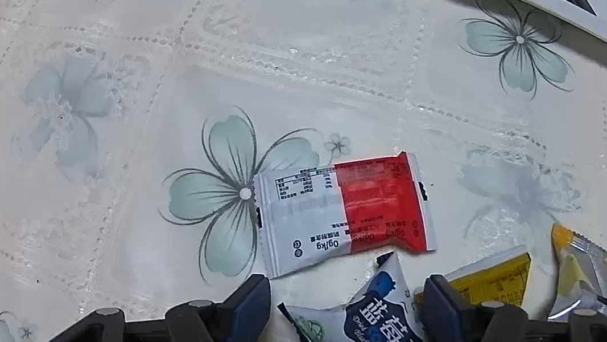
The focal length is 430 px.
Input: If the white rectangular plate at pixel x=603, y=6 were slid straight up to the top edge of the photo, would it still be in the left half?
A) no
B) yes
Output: A
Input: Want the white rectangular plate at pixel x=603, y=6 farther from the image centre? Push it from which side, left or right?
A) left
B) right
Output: A
